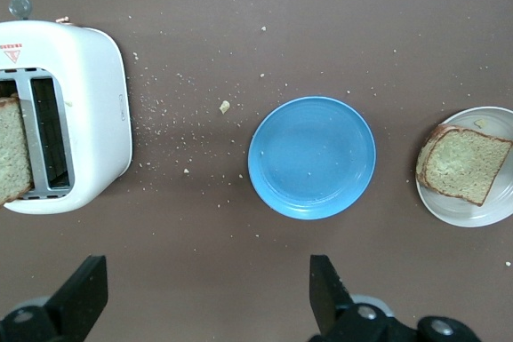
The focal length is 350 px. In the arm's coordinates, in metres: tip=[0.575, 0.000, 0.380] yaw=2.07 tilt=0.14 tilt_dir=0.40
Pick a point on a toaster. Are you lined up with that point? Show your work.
Toaster: pixel (63, 68)
Going straight down, the gripper lands at: (228, 117)
Offset right in the picture: about -0.172 m
Offset up in the picture: about 0.084 m
Picture right, in the arm's axes = (cos(yaw), sin(yaw)) = (cos(2.07), sin(2.07)) = (-0.479, 0.878)
Picture up, in the arm's axes = (-sin(yaw), cos(yaw)) = (-0.878, -0.479)
Move = offset right * picture right + offset up * picture up = -0.172 * (-0.479, 0.878) + 0.084 * (-0.878, -0.479) = (0.009, -0.191) m
Goal = tip + move = (0.575, 0.000) + (0.009, -0.191) = (0.584, -0.191) m
Distance to move = sqrt(0.009^2 + (-0.191)^2) = 0.191 m
Lined up (within 0.02 m)? 0.191 >= 0.02, so no
